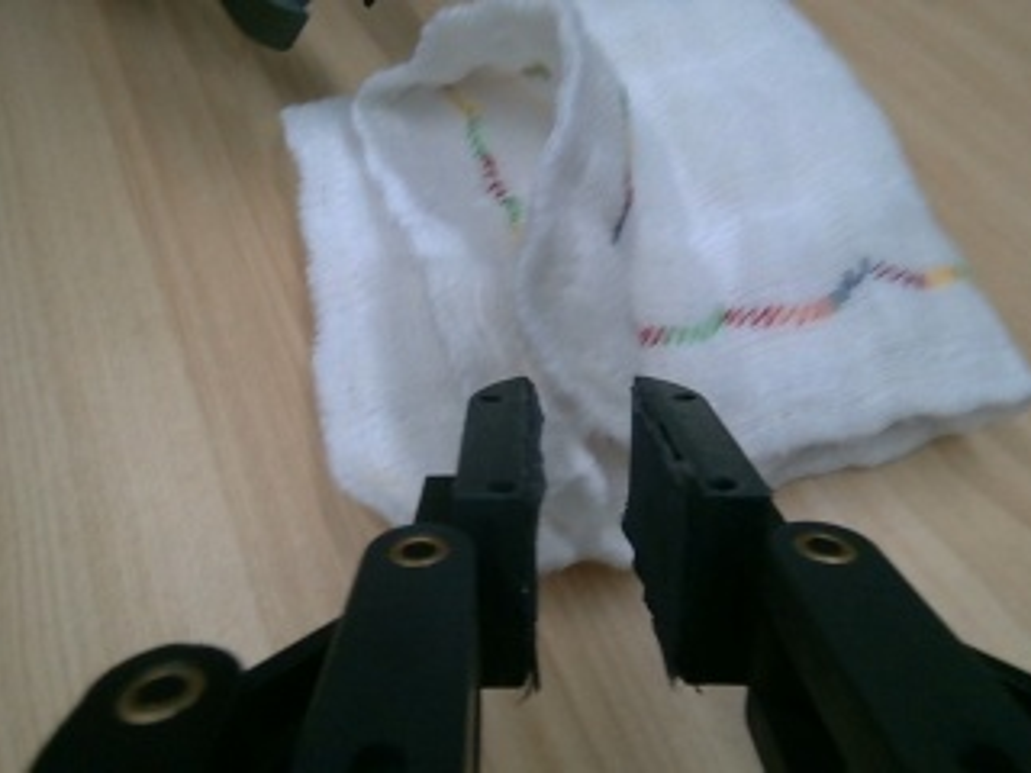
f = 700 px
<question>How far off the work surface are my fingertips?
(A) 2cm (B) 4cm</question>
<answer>(B) 4cm</answer>
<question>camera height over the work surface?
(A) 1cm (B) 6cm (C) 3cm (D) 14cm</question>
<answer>(D) 14cm</answer>
